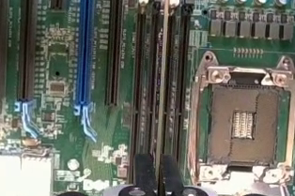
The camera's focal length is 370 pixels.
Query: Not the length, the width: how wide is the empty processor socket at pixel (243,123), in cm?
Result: 4.7 centimeters.
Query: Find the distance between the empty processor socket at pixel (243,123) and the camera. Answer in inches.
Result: 10.4 inches.
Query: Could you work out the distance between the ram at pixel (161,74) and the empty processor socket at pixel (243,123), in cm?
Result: 7.0 centimeters.
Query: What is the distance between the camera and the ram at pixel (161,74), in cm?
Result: 25.7 centimeters.
